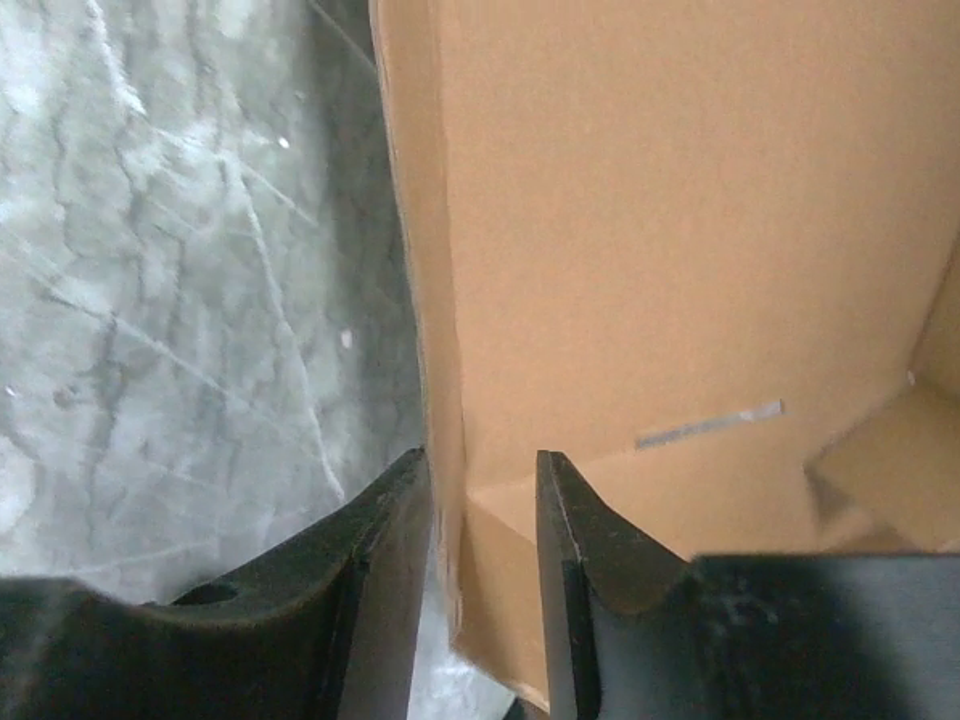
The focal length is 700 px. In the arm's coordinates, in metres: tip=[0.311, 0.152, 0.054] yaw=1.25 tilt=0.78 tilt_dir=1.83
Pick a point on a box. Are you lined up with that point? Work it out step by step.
Box: at (795, 220)
Going straight down, the gripper lands at: (371, 387)
Gap right in the image ≈ 0.123 m
Gap up in the image ≈ 0.032 m
Image right, in the arm's axes = (cos(yaw), sin(yaw)) = (cos(1.25), sin(1.25)) = (0.315, 0.949)
Image up, in the arm's axes = (-sin(yaw), cos(yaw)) = (-0.949, 0.315)
Move = gap right × image right + gap up × image up = 0.123 × (0.315, 0.949) + 0.032 × (-0.949, 0.315) = (0.008, 0.127) m
Target = tip + move = (0.311, 0.152) + (0.008, 0.127) = (0.319, 0.279) m
Length of the move = √(0.008² + 0.127²) = 0.127 m
Lined up (within 0.02 m)? 0.127 ≥ 0.02, so no
